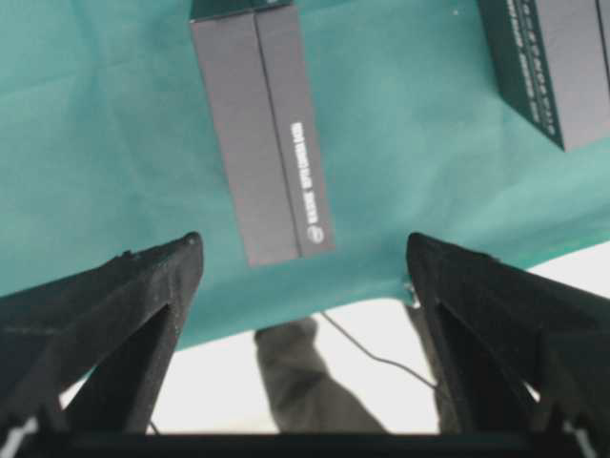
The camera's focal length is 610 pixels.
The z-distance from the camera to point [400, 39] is 0.386 metres.
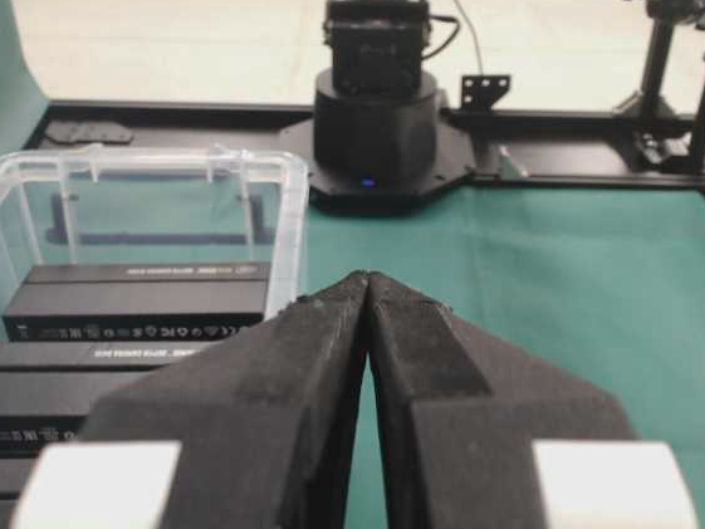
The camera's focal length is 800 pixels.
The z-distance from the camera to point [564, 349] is 0.549 metres.
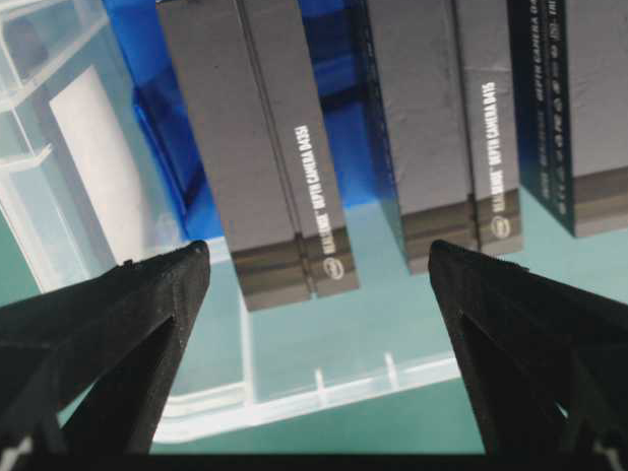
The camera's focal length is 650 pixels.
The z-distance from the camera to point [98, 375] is 0.103 metres.
